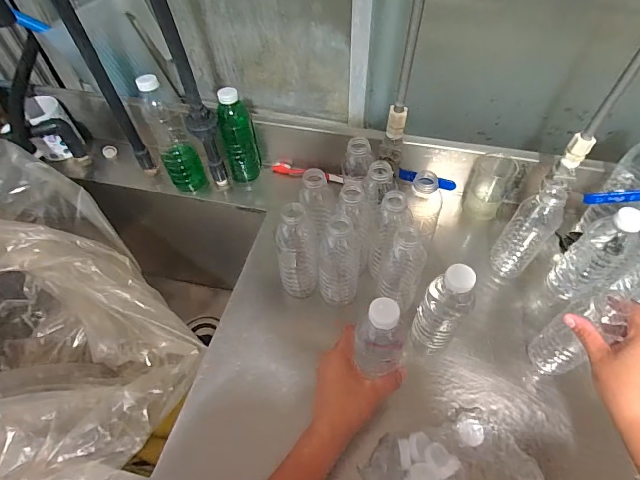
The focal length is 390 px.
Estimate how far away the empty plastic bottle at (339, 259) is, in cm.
54.3
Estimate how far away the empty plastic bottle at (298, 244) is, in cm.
54.7
